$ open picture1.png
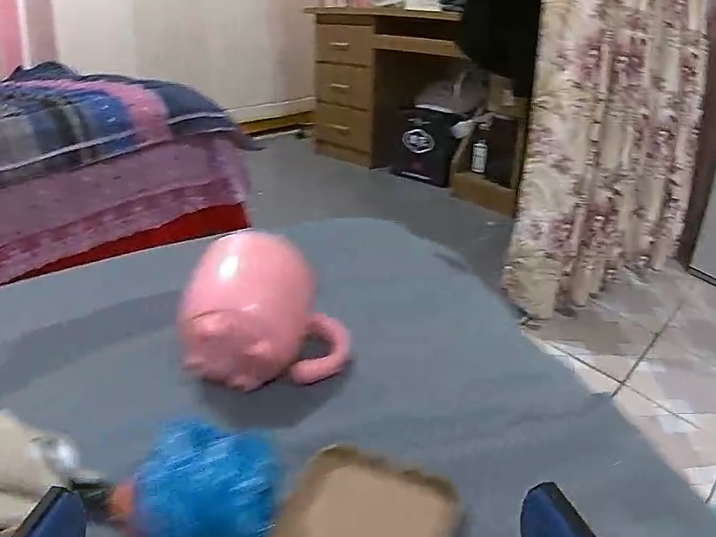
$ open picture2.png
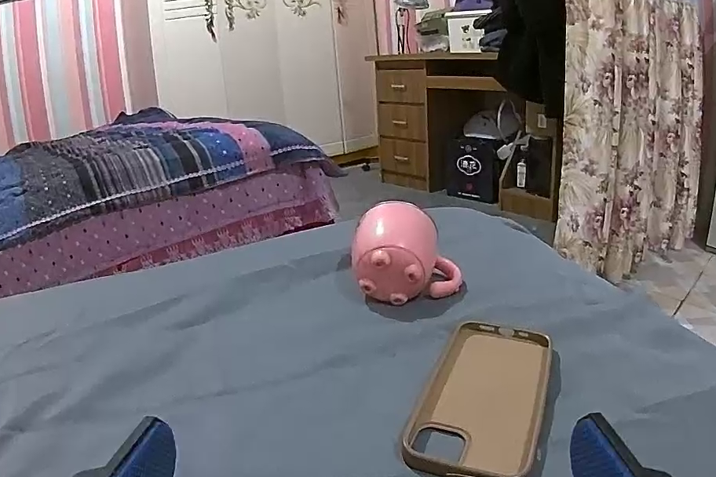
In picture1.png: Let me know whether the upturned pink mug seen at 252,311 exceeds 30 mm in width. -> Yes
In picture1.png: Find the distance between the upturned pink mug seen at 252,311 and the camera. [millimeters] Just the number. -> 288
